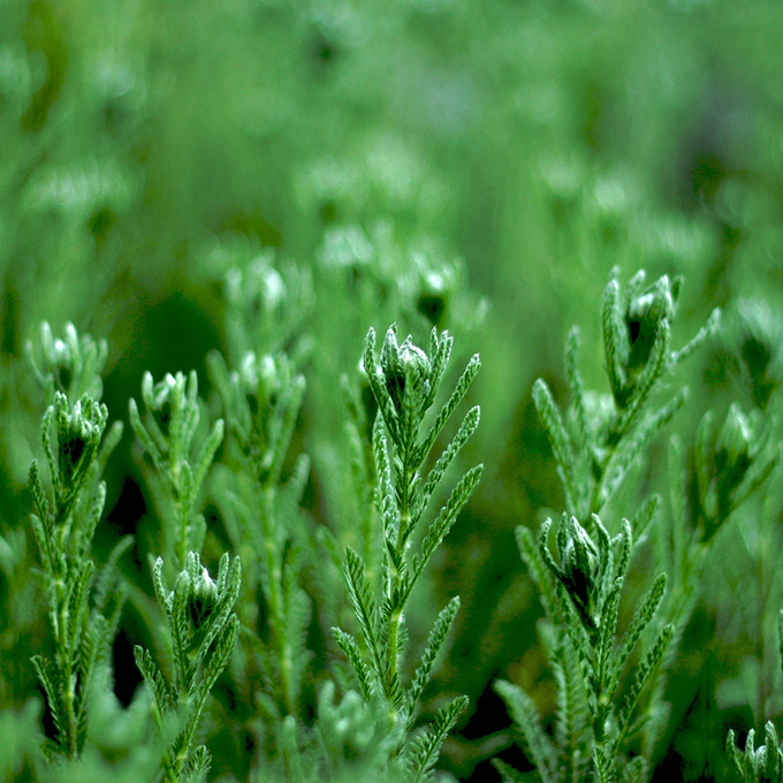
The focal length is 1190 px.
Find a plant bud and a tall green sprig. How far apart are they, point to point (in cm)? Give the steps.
Plant bud: pixel (579, 564), depth ~ 26.6 cm
Tall green sprig: pixel (400, 526), depth ~ 27.3 cm
Difference in the image plane ~ 4.1 cm
Depth difference = 27.3 - 26.6 = 0.7 cm
Total distance = sqrt(difference in the image plane**2 + depth difference**2) = sqrt(4.1**2 + 0.7**2) = 4.2 cm
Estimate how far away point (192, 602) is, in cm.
26.9
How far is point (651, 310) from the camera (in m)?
0.290
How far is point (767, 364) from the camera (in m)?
0.349
